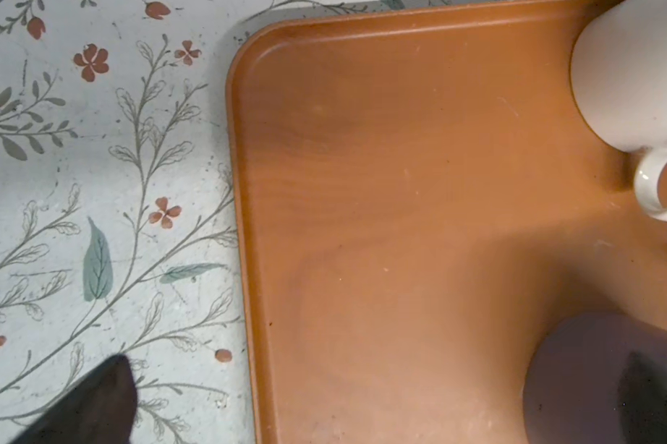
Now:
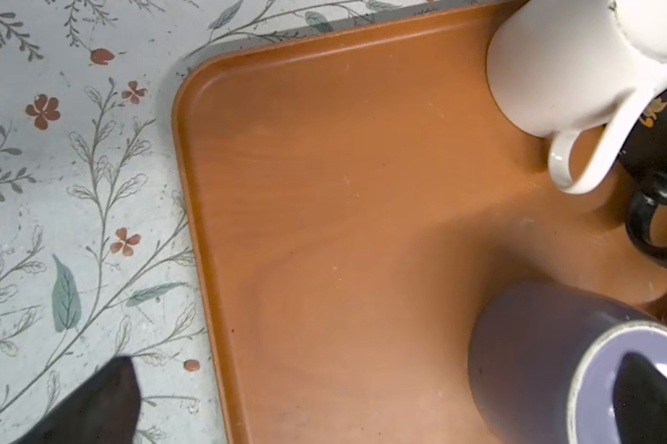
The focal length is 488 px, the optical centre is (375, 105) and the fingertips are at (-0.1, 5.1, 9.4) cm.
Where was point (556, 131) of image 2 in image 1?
[649, 147]
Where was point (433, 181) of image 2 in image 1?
[501, 187]
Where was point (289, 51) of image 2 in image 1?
[355, 26]
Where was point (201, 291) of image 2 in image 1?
[240, 276]
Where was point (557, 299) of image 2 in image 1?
[633, 337]
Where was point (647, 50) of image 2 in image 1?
out of view
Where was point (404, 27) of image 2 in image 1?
[484, 13]
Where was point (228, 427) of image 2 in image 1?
[257, 428]
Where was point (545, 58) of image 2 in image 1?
[651, 63]
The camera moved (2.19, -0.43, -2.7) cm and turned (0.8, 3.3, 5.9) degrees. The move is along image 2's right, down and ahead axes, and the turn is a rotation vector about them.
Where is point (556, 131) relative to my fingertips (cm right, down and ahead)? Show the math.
Same point in image 1: (649, 147)
Lens distortion: small
Corrected for the turn = (649, 147) rotated by (-0.8, -3.3, -5.9) degrees = (616, 126)
Shift in x = 616 - 556 = 60 px
Pixels from centre = 616 - 375 = 241 px
Depth = (focal length * move right - pixels from centre * move ahead) / shift = (488 * 2.19 - 241 * (-2.7)) / 60 = (1068.72 - (-650.7)) / 60 = 1719.42 / 60 = 28.7 cm
Right of the camera = (x - centre x) * depth / focal length = (556 - 375) * 28.7 / 488 = 10.6 cm
Down from the camera = (y - centre y) * depth / focal length = (131 - 105) * 28.7 / 488 = 1.5 cm
Offset = (right, down, depth) - fingertips = (10.6, 1.5, 28.7) - (-0.1, 5.1, 9.4) = (10.7, -3.6, 19.3) cm
Is that point where the fingertips would close? no
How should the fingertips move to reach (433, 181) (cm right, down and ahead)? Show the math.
Same point in image 1: (501, 187)
Lens distortion: small
Corrected for the turn = (501, 187) rotated by (-0.8, -3.3, -5.9) degrees = (480, 181)
Shift in x = 480 - 433 = 47 px
Pixels from centre = 480 - 375 = 105 px
Depth = (focal length * move right - pixels from centre * move ahead) / shift = (488 * 2.19 - 105 * (-2.7)) / 47 = (1068.72 - (-283.5)) / 47 = 1352.22 / 47 = 28.8 cm
Right of the camera: about 3.4 cm
Down from the camera: about 4.2 cm
Offset = (right, down, depth) - fingertips = (3.4, 4.2, 28.8) - (-0.1, 5.1, 9.4) = (3.5, -0.9, 19.4) cm
Is that point where the fingertips would close? no
